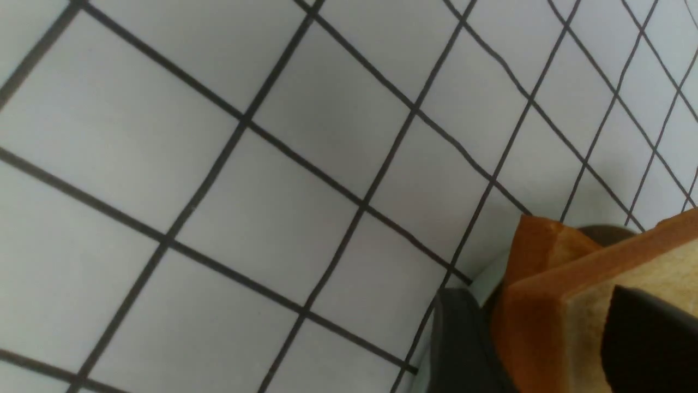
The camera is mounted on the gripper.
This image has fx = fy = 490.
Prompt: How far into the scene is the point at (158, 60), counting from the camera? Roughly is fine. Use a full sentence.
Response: Relative to the camera, the point at (158, 60) sits at a depth of 132 mm.

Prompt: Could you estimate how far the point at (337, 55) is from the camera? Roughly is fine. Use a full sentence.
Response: The point at (337, 55) appears at a camera distance of 161 mm.

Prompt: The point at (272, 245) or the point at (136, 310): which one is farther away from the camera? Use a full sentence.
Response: Of the pair the point at (272, 245) and the point at (136, 310), the one farther out is the point at (272, 245).

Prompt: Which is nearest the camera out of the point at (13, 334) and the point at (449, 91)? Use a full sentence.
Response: Comparing the point at (13, 334) and the point at (449, 91), the smaller distance from the camera belongs to the point at (13, 334).

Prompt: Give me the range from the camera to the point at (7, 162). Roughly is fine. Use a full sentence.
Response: The point at (7, 162) has a depth from the camera of 115 mm.

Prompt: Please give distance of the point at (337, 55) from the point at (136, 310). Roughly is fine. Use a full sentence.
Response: Going straight from the point at (337, 55) to the point at (136, 310) covers 98 mm.

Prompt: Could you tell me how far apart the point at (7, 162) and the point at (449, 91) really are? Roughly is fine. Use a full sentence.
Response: As the crow flies, the point at (7, 162) to the point at (449, 91) is 142 mm.

